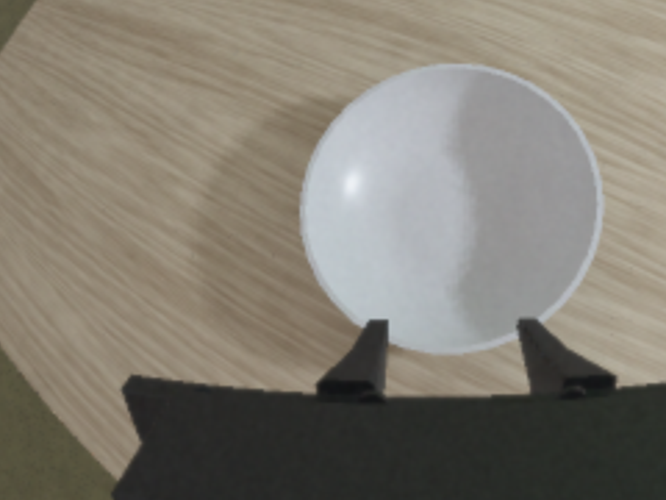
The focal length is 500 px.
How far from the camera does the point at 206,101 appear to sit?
1.087ft

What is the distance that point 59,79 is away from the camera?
0.398m

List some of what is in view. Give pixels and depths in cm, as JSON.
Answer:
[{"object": "bowl", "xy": [450, 206], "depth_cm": 25.8}]

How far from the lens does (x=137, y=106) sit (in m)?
0.353

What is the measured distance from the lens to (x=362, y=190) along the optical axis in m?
0.268
